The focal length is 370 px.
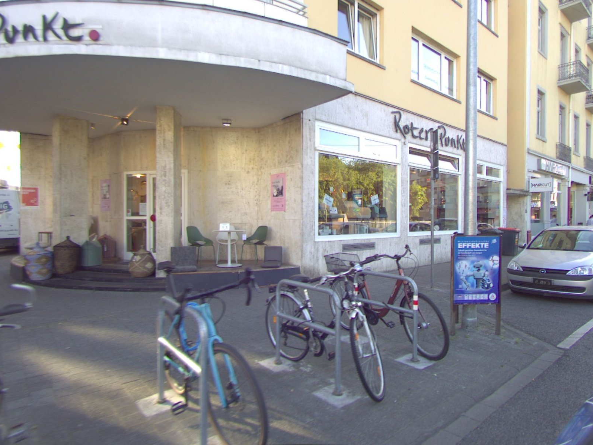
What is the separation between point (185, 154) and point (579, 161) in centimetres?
2359

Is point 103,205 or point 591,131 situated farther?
point 591,131

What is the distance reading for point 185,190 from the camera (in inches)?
357

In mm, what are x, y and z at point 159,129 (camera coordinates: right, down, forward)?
(-2765, -1805, 7423)

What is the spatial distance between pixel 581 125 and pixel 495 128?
13.1 m

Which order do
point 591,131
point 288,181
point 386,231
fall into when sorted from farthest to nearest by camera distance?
point 591,131
point 386,231
point 288,181

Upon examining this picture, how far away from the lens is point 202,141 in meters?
9.06

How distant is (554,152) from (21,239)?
22820 millimetres

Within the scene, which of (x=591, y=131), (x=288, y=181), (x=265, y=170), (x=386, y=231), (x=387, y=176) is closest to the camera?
(x=288, y=181)

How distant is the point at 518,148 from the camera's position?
54.6 ft

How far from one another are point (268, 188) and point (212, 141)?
71.4 inches

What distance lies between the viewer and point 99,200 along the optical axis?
405 inches

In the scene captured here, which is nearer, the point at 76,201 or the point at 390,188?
the point at 76,201

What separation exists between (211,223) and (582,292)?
7803 mm

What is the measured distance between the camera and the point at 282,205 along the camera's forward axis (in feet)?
27.4

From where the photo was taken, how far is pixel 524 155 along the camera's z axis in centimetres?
1648

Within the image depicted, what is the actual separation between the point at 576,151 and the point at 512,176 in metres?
8.18

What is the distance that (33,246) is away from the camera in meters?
9.04

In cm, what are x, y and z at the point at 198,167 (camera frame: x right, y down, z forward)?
(-242, -131, 905)

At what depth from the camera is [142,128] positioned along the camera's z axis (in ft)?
30.8

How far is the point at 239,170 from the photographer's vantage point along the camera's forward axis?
916cm

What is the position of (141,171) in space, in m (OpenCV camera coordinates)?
(-3.94, -1.24, 9.39)

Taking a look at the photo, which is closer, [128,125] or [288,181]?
[288,181]
